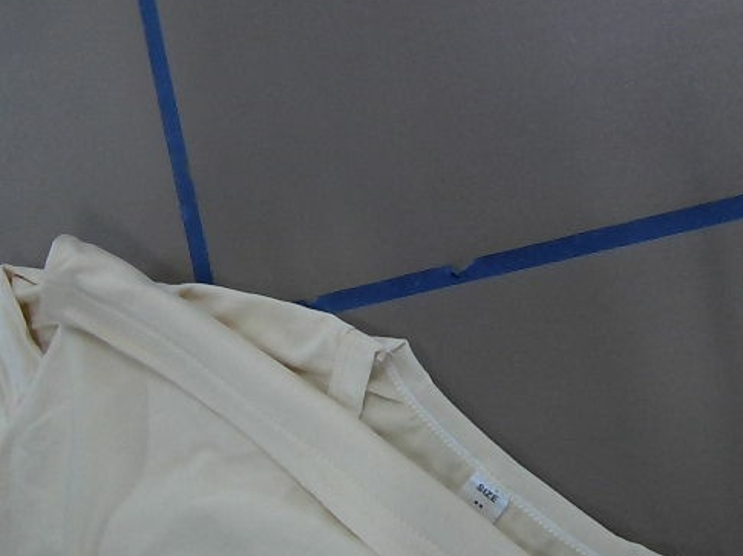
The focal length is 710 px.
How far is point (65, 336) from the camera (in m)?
0.37
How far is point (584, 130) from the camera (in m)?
0.30
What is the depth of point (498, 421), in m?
0.31
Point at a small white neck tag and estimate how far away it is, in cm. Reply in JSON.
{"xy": [480, 492], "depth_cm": 31.6}
